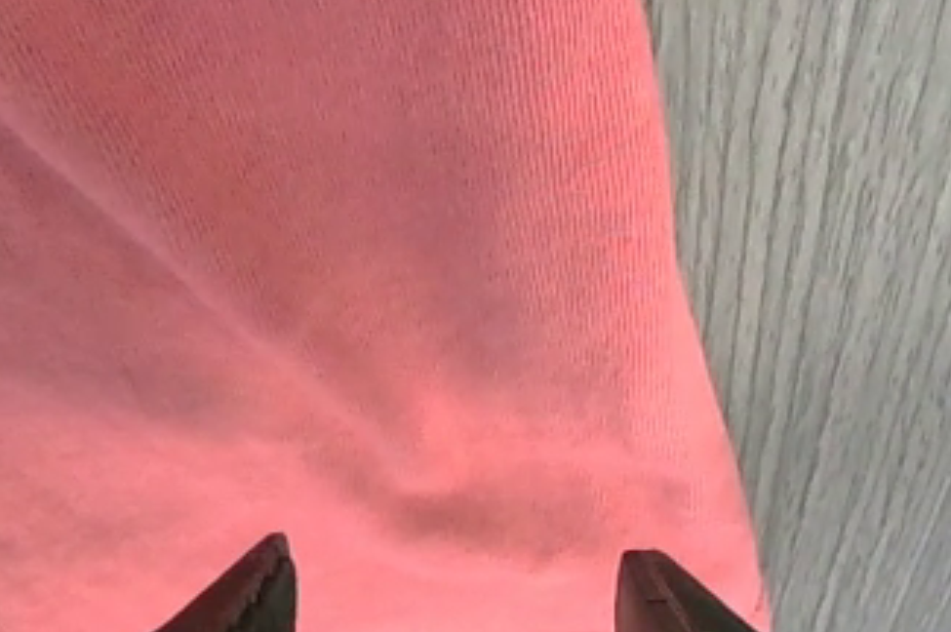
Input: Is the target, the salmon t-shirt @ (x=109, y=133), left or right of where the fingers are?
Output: left
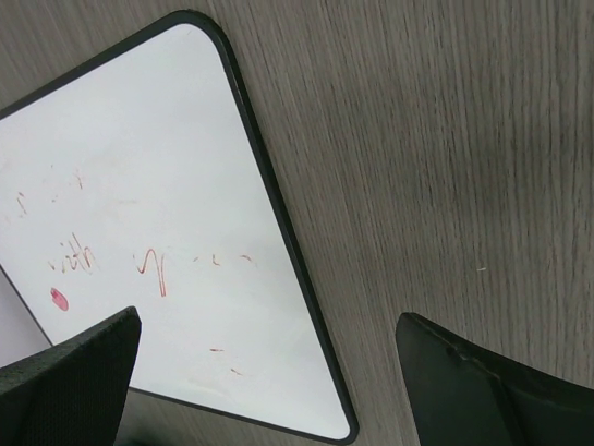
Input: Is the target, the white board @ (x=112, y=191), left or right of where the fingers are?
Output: left
